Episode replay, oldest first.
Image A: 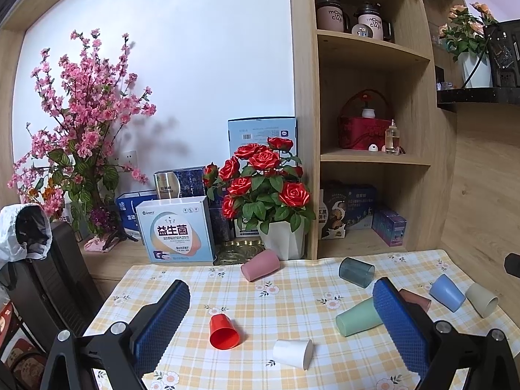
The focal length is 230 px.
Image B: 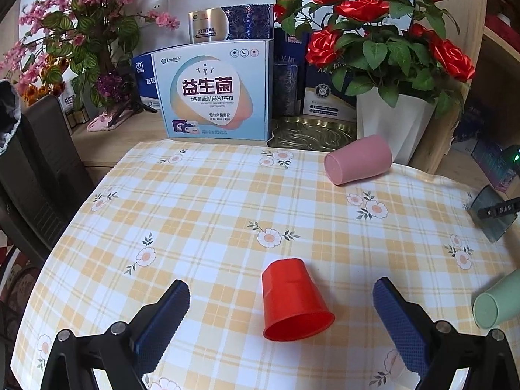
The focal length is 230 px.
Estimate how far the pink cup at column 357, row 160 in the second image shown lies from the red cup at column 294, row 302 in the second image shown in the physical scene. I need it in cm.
25.4 centimetres
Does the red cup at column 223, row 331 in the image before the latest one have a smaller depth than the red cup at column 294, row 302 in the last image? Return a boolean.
false
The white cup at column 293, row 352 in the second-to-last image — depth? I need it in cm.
36.5 centimetres
